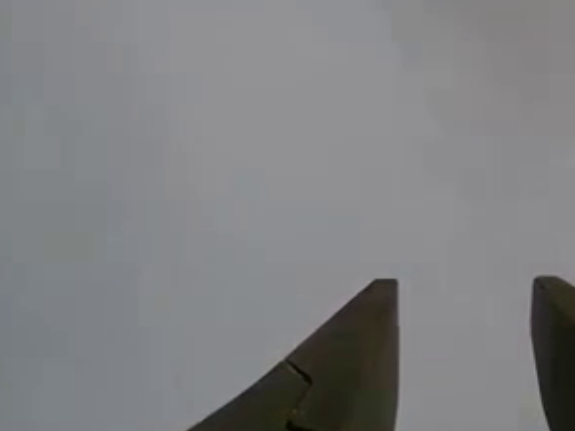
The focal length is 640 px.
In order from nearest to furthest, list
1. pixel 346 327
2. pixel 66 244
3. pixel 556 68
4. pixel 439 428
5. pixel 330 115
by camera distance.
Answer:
pixel 346 327
pixel 439 428
pixel 556 68
pixel 330 115
pixel 66 244

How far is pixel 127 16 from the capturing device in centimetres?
37.9

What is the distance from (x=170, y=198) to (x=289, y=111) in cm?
6.9

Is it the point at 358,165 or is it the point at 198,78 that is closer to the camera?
the point at 358,165

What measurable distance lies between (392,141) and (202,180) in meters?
0.093

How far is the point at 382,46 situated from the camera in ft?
0.998

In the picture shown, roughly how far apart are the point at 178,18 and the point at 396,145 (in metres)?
0.153

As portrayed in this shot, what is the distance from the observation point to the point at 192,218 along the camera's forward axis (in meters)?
0.311

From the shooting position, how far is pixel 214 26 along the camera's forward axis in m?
0.351

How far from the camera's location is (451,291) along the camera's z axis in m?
0.248

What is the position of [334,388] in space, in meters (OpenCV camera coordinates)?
(0.005, 0.018, 0.068)

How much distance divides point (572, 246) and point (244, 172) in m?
0.152

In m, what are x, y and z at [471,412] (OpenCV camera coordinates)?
(0.068, 0.073, 0.229)

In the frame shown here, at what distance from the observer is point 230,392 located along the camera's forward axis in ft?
0.892

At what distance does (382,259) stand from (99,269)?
13.6cm

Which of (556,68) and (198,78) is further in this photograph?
(198,78)

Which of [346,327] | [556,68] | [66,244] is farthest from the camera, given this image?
[66,244]

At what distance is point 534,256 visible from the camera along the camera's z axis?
239 mm

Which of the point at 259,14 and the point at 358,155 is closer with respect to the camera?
the point at 358,155

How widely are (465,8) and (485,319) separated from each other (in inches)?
5.89

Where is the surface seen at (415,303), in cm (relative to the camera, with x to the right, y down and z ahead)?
(5.2, 3.5, 25.3)

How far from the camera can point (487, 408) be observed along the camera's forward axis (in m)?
0.227

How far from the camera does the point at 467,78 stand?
11.01 inches
